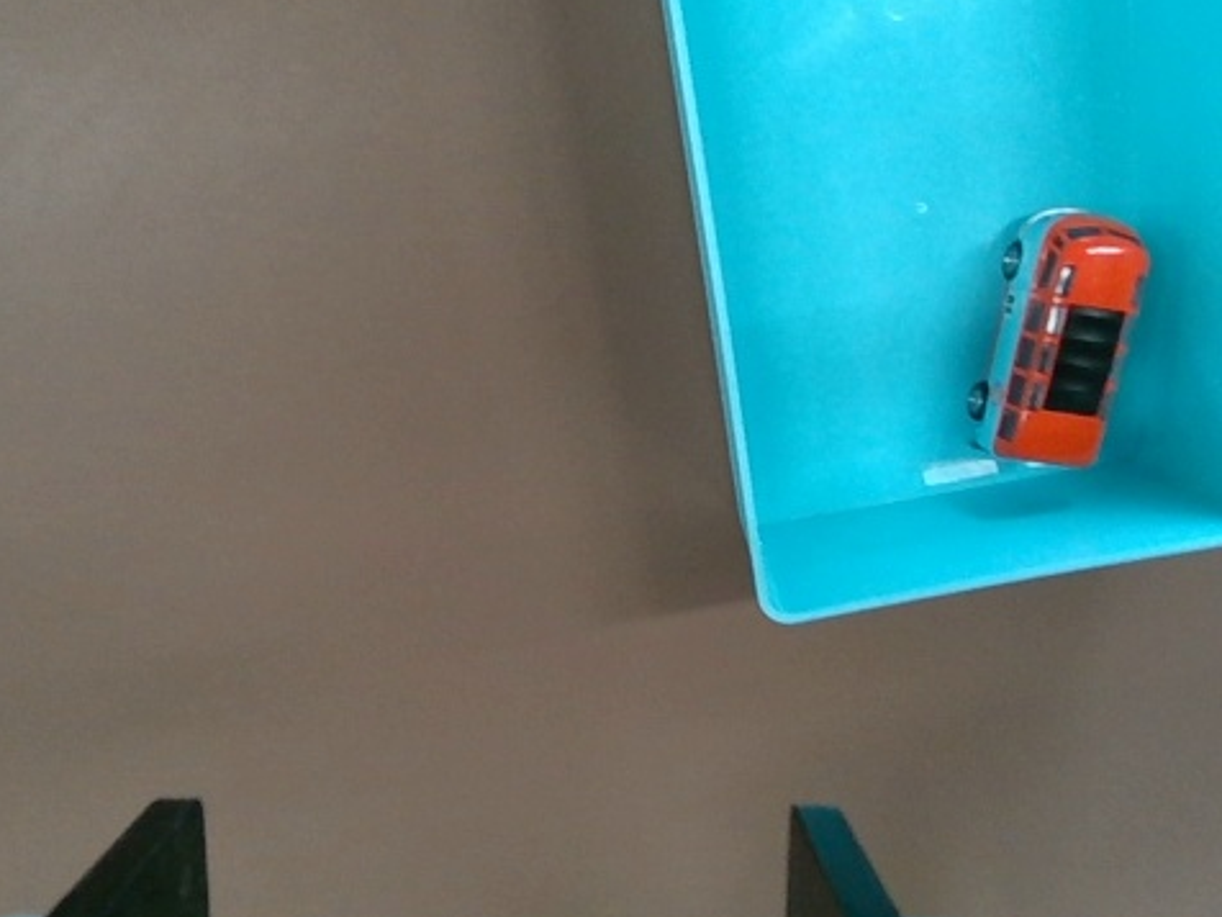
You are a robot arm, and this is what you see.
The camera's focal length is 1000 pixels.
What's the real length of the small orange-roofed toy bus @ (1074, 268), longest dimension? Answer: Tip to tip, the small orange-roofed toy bus @ (1074, 268) measures about 11.8 cm.
